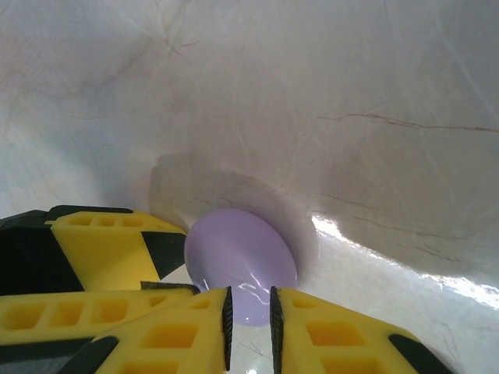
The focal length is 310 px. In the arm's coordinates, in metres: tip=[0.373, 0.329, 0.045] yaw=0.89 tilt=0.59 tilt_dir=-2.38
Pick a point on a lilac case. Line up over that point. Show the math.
Lilac case: pixel (239, 265)
Going straight down, the gripper lands at: (281, 270)
Offset right in the image ≈ -0.014 m
Offset up in the image ≈ -0.001 m
Image right, in the arm's axes = (cos(yaw), sin(yaw)) = (cos(0.89), sin(0.89)) = (0.629, 0.777)
Image up, in the arm's axes = (-sin(yaw), cos(yaw)) = (-0.777, 0.629)
Move = offset right × image right + offset up × image up = -0.014 × (0.629, 0.777) + (-0.001) × (-0.777, 0.629) = (-0.008, -0.012) m
New position = tip + move = (0.373, 0.329) + (-0.008, -0.012) = (0.365, 0.317) m
Distance to move = √((-0.008)² + (-0.012)²) = 0.014 m
Lined up before moving (within 0.02 m)? 0.014 < 0.02, so yes
